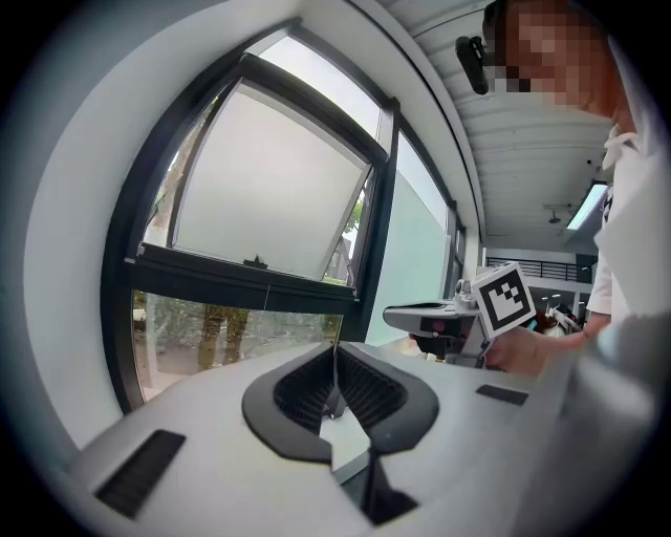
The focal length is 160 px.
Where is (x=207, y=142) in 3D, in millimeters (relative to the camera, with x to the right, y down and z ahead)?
(-509, -502, 431)

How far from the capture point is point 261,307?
0.473m

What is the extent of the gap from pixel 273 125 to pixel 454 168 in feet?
6.170

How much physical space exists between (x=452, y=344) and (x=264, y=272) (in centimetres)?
48.3

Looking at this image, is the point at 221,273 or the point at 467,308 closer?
the point at 467,308

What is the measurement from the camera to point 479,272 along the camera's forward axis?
2239mm

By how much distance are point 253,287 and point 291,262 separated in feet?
1.397

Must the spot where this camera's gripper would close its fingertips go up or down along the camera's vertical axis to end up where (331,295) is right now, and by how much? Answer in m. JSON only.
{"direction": "down", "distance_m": 0.063}

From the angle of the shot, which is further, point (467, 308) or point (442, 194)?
point (442, 194)

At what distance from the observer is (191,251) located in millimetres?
549

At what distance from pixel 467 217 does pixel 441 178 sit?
45.59 inches

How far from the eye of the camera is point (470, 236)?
2466mm

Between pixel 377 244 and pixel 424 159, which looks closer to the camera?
pixel 377 244

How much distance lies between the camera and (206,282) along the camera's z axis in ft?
1.178

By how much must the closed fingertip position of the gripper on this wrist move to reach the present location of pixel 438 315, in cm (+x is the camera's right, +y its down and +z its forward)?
(12.4, 0.7, 6.3)

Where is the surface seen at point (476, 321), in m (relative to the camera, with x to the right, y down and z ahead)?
(0.168, 0.064, 0.144)

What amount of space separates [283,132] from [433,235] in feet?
5.461

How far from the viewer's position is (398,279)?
3.716 ft

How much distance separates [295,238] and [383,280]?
0.606 metres

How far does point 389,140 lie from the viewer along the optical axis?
789 mm

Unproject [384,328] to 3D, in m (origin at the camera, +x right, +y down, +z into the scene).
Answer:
(0.367, 0.453, 1.083)

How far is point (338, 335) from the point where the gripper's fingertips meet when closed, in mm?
763

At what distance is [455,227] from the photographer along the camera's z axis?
6.253 feet

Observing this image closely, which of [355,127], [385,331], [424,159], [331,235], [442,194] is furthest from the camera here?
[442,194]

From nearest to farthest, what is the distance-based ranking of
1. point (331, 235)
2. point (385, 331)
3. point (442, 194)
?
point (331, 235)
point (385, 331)
point (442, 194)

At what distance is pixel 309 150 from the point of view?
66.2cm

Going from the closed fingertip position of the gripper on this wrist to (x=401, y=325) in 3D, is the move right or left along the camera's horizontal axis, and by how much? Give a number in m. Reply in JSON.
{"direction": "right", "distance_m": 0.086}
